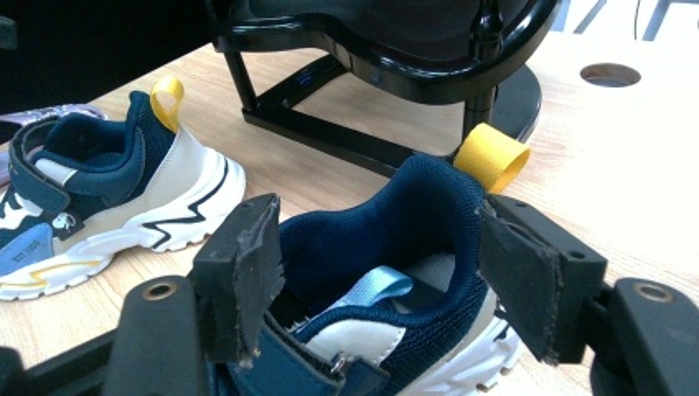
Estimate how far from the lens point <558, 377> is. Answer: 17.1 cm
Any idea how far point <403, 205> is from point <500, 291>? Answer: 6.8 cm
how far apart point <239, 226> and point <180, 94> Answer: 19.0 cm
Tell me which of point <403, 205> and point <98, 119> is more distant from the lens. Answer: point <98, 119>
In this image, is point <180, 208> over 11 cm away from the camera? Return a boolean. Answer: true
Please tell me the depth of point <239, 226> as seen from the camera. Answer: 8.3 cm
